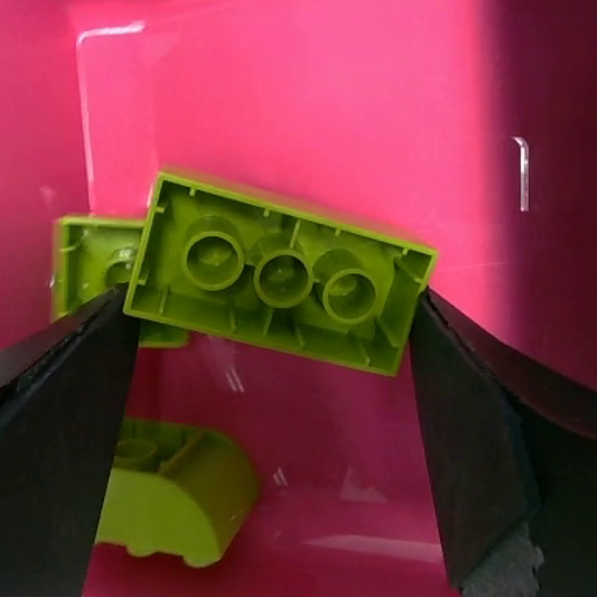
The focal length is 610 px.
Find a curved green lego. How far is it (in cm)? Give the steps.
Location: (184, 484)
Endpoints: (169, 551), (196, 428)
Apparent size = √((196 - 169)² + (551 - 428)²) = 126 px
Real size ≈ 3.3 cm
Distance = focal length × real size / apparent size = 610 × 3.3 / 126 = 16.0 cm
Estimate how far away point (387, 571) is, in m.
0.155
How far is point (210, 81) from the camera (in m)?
0.164
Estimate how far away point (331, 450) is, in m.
0.167
